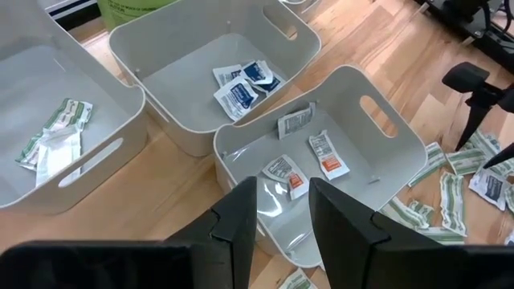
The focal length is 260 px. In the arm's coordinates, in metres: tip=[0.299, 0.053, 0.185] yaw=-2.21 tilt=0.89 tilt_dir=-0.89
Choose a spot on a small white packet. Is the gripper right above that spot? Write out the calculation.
Small white packet: at (236, 95)
Spot straight below the gripper: (219, 247)
Offset right in the picture ≈ 0.006 m
Offset up in the picture ≈ 0.173 m
Picture right, in the arm's axes = (cos(yaw), sin(yaw)) = (cos(-2.21), sin(-2.21)) = (-0.597, -0.803)
Picture up, in the arm's axes = (-sin(yaw), cos(yaw)) = (0.803, -0.597)
Move = offset right × picture right + offset up × picture up = 0.006 × (-0.597, -0.803) + 0.173 × (0.803, -0.597) = (0.135, -0.108) m
New position = tip + move = (0.299, 0.053) + (0.135, -0.108) = (0.434, -0.055) m
Length of the move = √(0.135² + (-0.108)²) = 0.173 m
Lined up (within 0.02 m)? 0.173 ≥ 0.02, so no
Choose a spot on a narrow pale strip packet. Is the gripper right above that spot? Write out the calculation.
Narrow pale strip packet: at (452, 203)
Spot straight below the gripper: (219, 247)
Offset right in the picture ≈ 0.306 m
Offset up in the picture ≈ 0.061 m
Picture right, in the arm's axes = (cos(yaw), sin(yaw)) = (cos(-2.21), sin(-2.21)) = (-0.597, -0.803)
Picture up, in the arm's axes = (-sin(yaw), cos(yaw)) = (0.803, -0.597)
Move = offset right × picture right + offset up × picture up = 0.306 × (-0.597, -0.803) + 0.061 × (0.803, -0.597) = (-0.134, -0.282) m
New position = tip + move = (0.299, 0.053) + (-0.134, -0.282) = (0.165, -0.229) m
Length of the move = √((-0.134)² + (-0.282)²) = 0.312 m
Lined up (within 0.02 m)? 0.312 ≥ 0.02, so no
